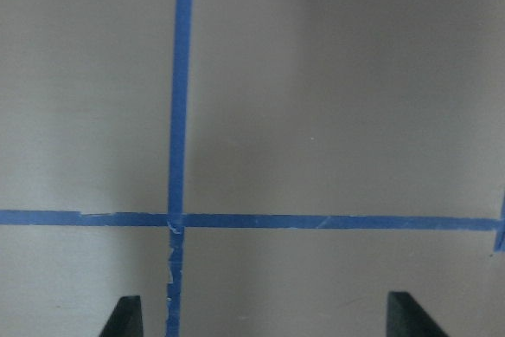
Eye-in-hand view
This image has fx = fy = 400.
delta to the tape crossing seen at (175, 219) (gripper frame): left 51 mm, then up 3 mm, then forward 115 mm
